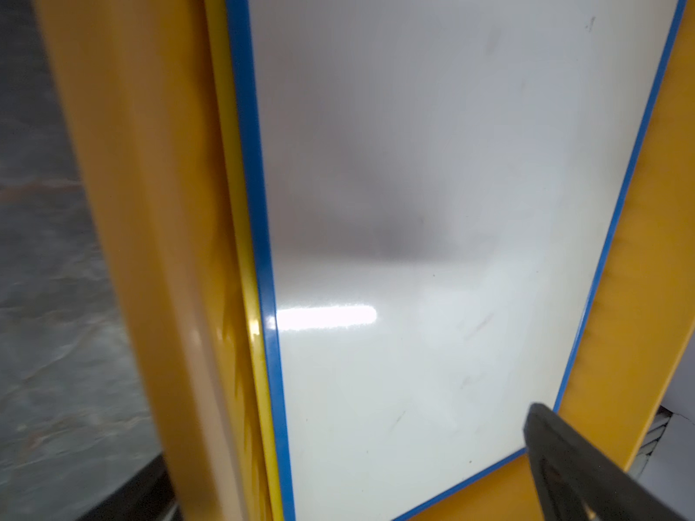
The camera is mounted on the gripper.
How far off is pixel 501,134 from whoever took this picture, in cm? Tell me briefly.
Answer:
Seen from the camera, pixel 501,134 lies at a depth of 11.7 cm.
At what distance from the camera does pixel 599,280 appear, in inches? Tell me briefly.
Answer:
The camera sees pixel 599,280 at a depth of 6.7 in.
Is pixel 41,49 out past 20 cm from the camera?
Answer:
Nope
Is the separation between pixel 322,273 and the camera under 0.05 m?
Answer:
Nope
